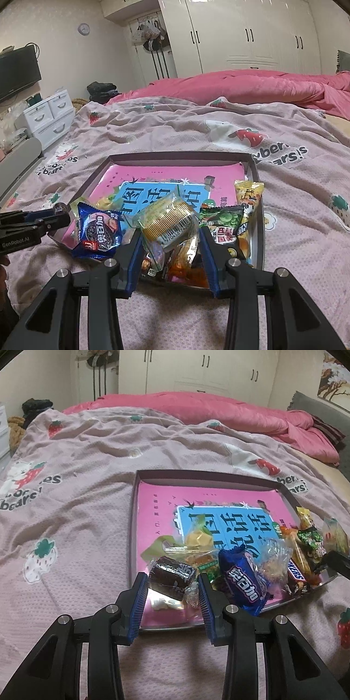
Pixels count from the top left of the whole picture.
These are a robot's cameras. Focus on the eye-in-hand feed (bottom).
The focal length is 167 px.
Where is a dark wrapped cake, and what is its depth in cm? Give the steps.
Location: (172, 575)
Edges: (151, 568), (190, 586)
Apparent span = √((190 − 151)² + (586 − 568)²) = 43 px
Real span ≈ 2.9 cm
Depth = focal length × real span ÷ apparent span = 167 × 2.9 ÷ 43 = 11.3 cm
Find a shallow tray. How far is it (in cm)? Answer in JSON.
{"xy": [134, 517], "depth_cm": 20.5}
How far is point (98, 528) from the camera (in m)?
0.202
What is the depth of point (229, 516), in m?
0.243
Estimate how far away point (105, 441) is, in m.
0.308
